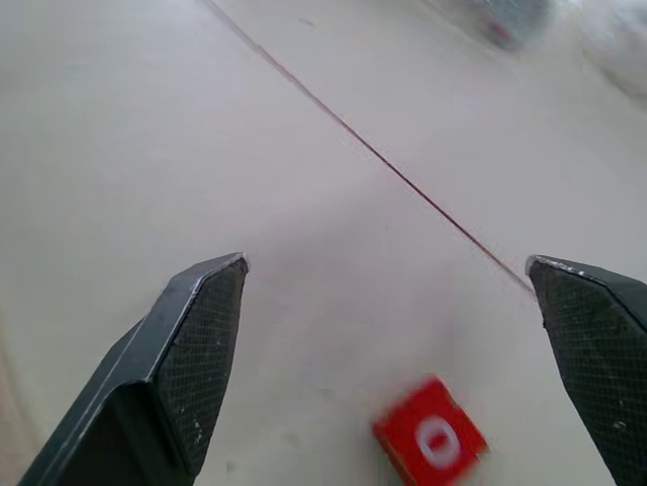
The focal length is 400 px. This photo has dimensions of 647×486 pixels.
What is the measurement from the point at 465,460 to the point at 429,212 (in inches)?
4.11

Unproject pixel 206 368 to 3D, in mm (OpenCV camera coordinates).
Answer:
(-21, 23, 73)

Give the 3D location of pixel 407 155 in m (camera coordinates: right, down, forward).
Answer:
(0.046, -0.044, 0.202)

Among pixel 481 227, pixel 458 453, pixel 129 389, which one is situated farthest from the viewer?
pixel 481 227

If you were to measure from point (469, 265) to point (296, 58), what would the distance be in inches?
6.21

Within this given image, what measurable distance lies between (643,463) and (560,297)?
0.033m

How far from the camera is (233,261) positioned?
9.2 centimetres

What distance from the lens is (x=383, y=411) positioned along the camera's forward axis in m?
0.127

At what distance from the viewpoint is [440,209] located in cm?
18.7

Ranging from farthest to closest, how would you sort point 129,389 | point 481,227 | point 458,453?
1. point 481,227
2. point 458,453
3. point 129,389

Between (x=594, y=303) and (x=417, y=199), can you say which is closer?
(x=594, y=303)

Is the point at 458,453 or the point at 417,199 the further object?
the point at 417,199

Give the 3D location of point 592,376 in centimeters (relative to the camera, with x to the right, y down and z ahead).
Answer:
(5.2, 2.5, 7.4)

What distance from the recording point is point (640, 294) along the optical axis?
0.231 feet

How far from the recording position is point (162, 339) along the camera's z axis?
0.063 m

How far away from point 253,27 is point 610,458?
0.871 feet

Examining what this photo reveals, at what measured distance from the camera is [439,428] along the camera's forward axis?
0.120 meters

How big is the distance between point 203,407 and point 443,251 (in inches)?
5.06

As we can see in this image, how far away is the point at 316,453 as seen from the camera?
117 mm

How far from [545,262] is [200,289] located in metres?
0.077

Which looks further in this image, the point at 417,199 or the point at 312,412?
the point at 417,199

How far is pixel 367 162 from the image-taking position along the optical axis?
19.6 cm

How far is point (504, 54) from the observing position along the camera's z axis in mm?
276
